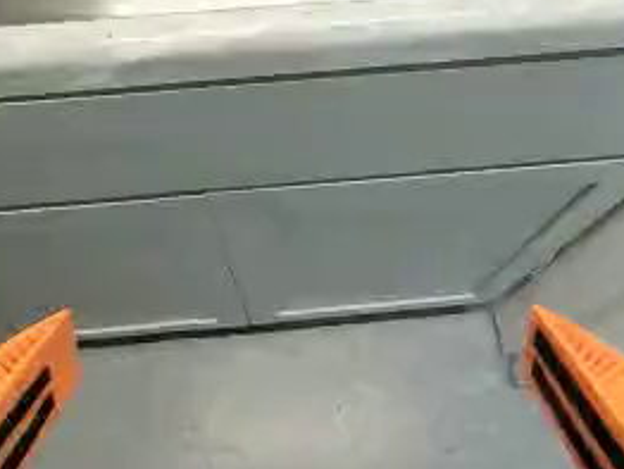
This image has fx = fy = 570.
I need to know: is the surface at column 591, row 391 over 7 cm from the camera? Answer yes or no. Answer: yes
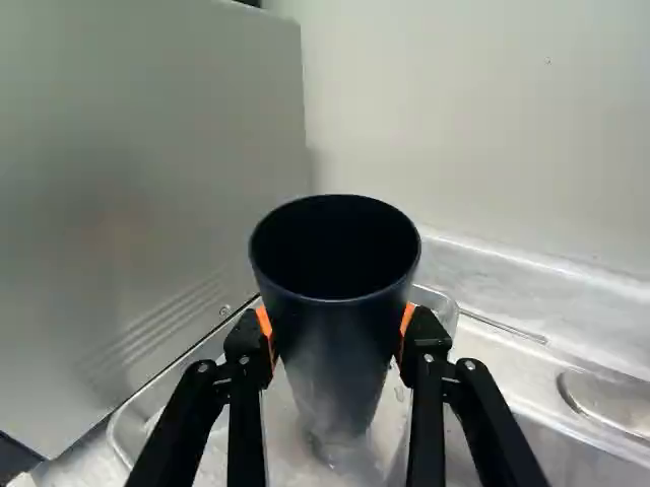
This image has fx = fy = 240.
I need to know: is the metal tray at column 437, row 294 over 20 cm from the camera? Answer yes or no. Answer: yes
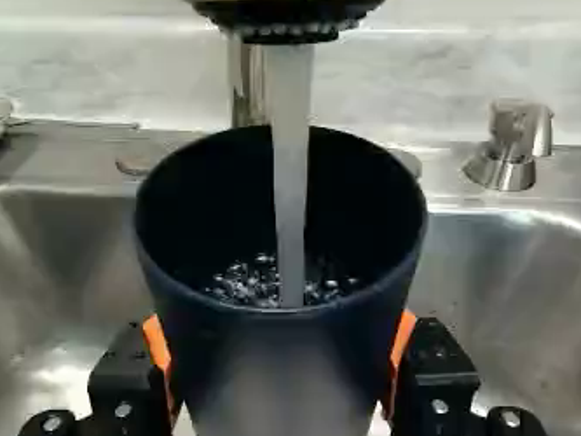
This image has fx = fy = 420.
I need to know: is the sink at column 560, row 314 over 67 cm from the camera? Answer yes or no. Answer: no
